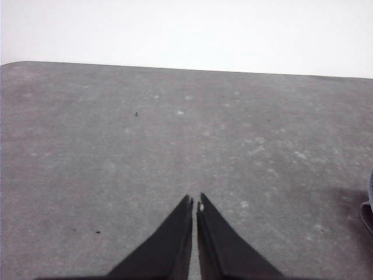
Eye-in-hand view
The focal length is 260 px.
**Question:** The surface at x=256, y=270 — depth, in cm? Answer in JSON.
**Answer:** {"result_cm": 7.1}

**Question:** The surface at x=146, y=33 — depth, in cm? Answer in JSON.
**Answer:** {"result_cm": 66.2}

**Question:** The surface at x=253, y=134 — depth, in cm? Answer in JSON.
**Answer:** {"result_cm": 43.4}

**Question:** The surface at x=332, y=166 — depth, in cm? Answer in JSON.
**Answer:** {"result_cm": 37.2}

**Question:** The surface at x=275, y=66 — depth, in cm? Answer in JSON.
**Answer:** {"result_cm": 71.5}

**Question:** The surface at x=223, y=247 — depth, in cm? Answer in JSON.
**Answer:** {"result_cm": 8.2}

